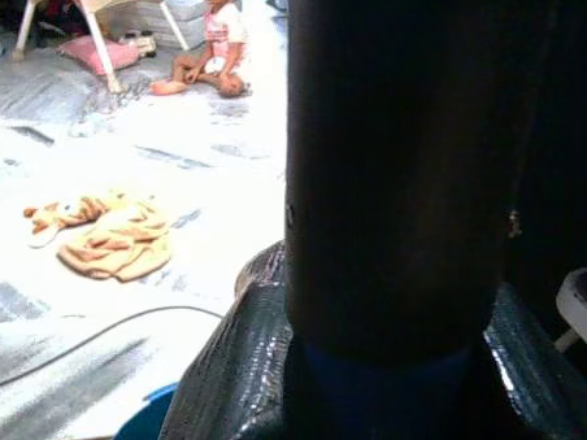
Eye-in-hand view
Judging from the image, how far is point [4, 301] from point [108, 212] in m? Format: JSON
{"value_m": 0.35}

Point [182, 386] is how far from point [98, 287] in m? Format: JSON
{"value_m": 1.28}

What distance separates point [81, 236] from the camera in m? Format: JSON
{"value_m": 1.35}

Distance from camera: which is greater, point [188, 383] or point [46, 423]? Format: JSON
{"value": "point [46, 423]"}

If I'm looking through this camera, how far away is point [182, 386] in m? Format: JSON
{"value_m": 0.06}

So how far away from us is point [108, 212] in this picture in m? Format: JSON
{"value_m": 1.45}

